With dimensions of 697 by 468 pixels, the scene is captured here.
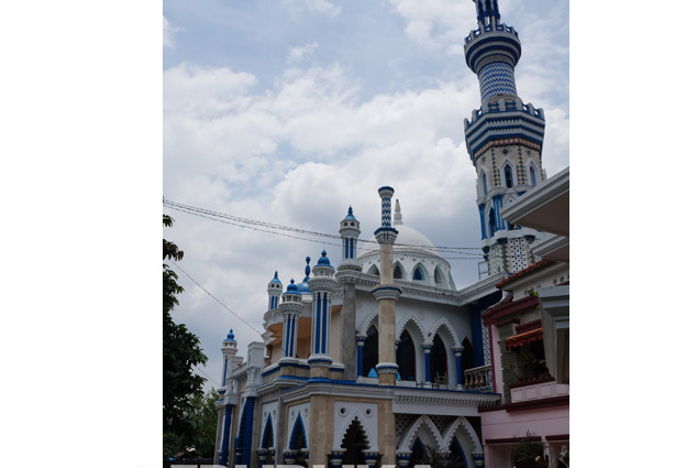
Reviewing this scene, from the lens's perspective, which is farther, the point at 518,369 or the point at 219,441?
the point at 219,441

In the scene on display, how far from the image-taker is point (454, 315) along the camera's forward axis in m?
17.7

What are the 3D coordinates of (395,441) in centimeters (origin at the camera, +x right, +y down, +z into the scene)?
(97, 429, 1186)

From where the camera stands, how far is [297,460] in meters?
12.7

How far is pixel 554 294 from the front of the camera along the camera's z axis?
4.14 m

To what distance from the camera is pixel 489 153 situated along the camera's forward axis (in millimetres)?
19867

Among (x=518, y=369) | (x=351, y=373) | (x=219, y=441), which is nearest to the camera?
(x=518, y=369)

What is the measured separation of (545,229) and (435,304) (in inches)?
463

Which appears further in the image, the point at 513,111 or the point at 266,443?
the point at 513,111

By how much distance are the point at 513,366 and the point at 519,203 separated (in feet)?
26.9

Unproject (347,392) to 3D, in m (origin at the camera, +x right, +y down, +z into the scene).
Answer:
(-0.01, 3.17, 11.49)

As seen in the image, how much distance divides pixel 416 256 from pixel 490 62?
7.64 metres

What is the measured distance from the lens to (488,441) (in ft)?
41.0

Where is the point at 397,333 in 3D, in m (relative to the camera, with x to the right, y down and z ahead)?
(1.39, 2.81, 16.24)

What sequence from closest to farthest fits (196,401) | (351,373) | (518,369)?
(196,401) → (518,369) → (351,373)

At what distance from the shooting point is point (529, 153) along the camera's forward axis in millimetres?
19793

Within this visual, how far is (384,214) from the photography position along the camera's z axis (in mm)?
13757

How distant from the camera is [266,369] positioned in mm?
14971

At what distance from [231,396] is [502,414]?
29.4 ft

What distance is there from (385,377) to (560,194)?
319 inches

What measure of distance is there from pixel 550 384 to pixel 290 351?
6.77 m

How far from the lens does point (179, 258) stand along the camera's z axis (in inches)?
288

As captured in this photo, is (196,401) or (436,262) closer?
(196,401)
